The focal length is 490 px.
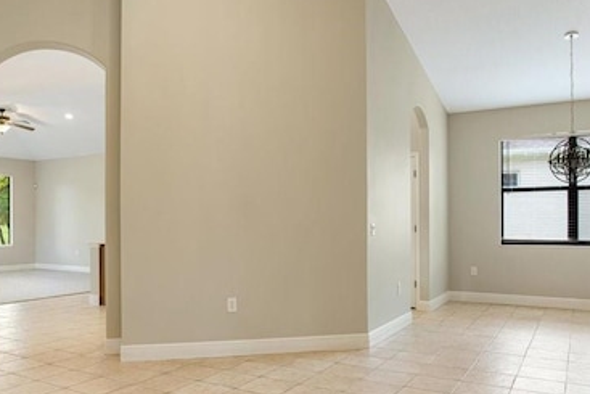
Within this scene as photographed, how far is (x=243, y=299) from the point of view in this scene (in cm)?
396

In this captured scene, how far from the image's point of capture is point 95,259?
21.8ft

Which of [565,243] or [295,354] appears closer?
[295,354]

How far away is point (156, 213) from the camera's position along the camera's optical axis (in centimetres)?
383

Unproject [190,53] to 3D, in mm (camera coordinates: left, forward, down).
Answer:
(845, 3968, -1130)

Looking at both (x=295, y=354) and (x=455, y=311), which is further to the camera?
(x=455, y=311)

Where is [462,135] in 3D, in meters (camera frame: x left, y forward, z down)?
(-2.56, 7.96, -0.93)

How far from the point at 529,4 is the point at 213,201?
337 centimetres

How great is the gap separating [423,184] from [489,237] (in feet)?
5.42

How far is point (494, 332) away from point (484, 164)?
320cm

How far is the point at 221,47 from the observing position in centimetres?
404

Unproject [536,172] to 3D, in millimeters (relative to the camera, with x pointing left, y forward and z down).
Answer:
(-3473, 7493, -327)

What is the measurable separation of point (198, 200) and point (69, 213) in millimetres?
9122

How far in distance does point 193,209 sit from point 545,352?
330 cm

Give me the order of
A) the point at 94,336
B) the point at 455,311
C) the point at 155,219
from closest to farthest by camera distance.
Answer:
the point at 155,219
the point at 94,336
the point at 455,311

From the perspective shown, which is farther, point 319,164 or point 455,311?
point 455,311

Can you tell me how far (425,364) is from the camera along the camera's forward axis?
3881mm

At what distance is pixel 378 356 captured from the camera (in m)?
4.04

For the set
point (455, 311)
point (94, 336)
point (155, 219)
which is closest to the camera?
point (155, 219)

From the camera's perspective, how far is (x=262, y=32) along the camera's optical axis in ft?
13.6

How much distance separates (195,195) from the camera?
3896mm

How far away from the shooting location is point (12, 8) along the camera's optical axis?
402cm

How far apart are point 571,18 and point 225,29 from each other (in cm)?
329
